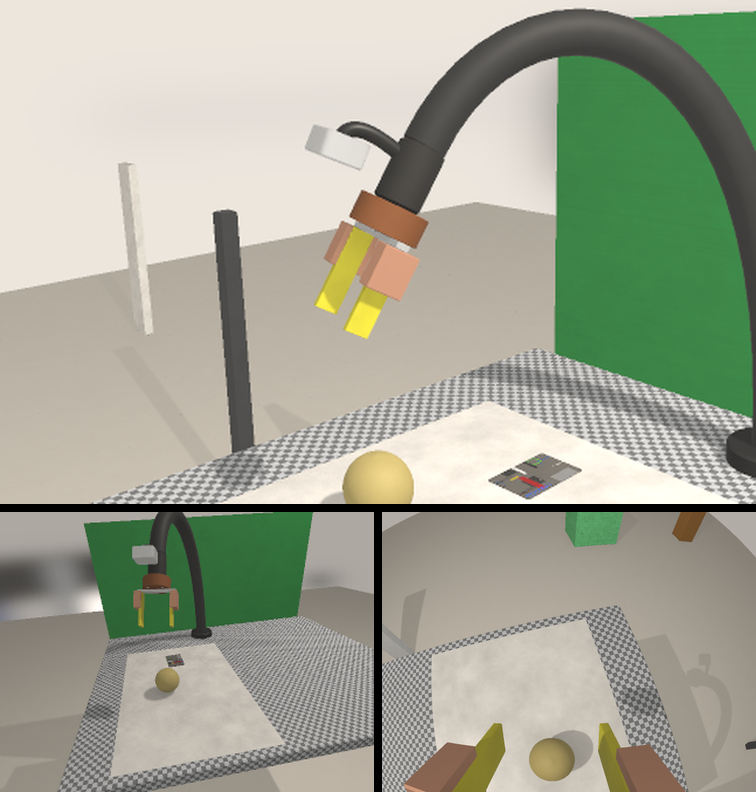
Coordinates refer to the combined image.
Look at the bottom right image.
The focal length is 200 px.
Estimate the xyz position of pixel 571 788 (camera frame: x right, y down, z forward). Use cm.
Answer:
(0.6, 22.0, 26.9)

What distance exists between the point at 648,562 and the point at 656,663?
1158 millimetres

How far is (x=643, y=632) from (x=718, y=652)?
76.6 centimetres

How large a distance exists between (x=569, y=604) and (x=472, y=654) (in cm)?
123.3

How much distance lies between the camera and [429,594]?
5.059 feet

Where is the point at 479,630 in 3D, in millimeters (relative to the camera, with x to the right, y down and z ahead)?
(-663, -160, 1383)

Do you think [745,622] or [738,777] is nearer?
[738,777]

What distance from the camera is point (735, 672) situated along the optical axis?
4.358 feet

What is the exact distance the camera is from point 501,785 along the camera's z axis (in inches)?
10.38

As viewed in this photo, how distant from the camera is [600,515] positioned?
1.568 meters

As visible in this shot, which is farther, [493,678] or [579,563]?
[579,563]

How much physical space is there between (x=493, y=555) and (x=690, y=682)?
6.940 ft

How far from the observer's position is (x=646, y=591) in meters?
1.634

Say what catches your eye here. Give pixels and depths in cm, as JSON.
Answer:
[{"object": "ball", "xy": [552, 759], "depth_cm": 23.3}]

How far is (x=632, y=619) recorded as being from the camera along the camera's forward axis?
4.874ft

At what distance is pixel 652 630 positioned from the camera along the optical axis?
4.763 ft

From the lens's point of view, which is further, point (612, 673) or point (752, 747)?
point (752, 747)

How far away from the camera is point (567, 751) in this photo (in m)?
0.250
